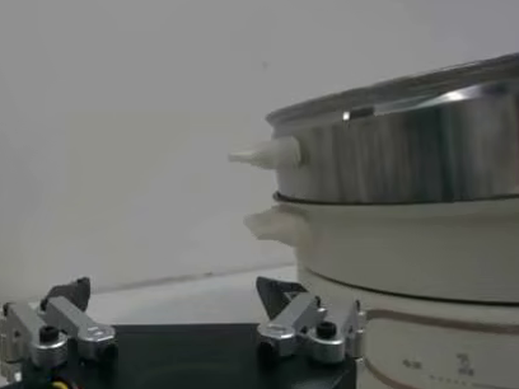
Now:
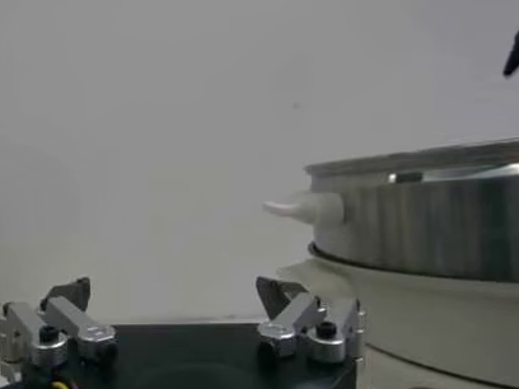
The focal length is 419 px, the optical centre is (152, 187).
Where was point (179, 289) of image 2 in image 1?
[161, 252]
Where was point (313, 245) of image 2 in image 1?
[277, 193]
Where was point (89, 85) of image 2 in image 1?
[57, 55]
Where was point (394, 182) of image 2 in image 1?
[348, 118]
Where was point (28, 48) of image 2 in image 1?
out of view
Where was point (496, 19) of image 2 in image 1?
out of view
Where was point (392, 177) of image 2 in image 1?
[346, 114]
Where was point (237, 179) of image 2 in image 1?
[210, 141]
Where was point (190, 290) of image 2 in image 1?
[171, 253]
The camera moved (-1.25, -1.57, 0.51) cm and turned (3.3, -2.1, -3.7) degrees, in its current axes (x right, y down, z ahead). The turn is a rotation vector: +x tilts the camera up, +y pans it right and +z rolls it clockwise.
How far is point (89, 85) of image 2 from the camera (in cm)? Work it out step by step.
Same point in image 1: (57, 55)
Lens distortion: small
Corrected for the turn = (57, 55) rotated by (-3.3, 2.1, 3.7) degrees = (82, 77)
Shift in y = 77 - 85 = -8 px, too small to triangulate
Depth: about 66.1 cm
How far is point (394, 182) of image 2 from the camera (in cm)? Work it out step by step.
Same point in image 1: (348, 118)
Lens distortion: small
Corrected for the turn = (348, 118) rotated by (-3.3, 2.1, 3.7) degrees = (369, 155)
Shift in y = 155 - 182 = -27 px
Pixels from centre = 155 - 187 = -32 px
Depth = (focal length * move down - pixels from centre * move ahead) / shift = (419 * (-1.57) - (-32) * 0.51) / (-27) = (-657.83 - (-16.32)) / (-27) = -641.51 / (-27) = 23.8 cm
